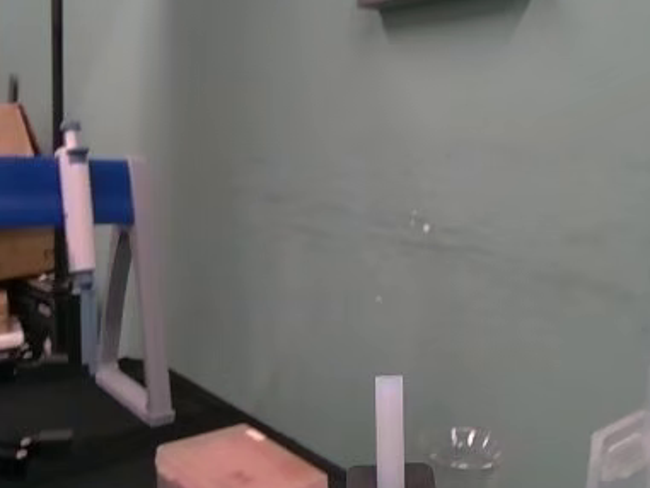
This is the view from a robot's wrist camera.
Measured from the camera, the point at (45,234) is 1856 mm away.
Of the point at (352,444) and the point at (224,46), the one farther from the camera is the point at (224,46).
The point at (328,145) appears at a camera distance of 1029 mm.
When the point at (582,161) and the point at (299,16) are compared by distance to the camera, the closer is the point at (582,161).
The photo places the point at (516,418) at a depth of 793 mm.
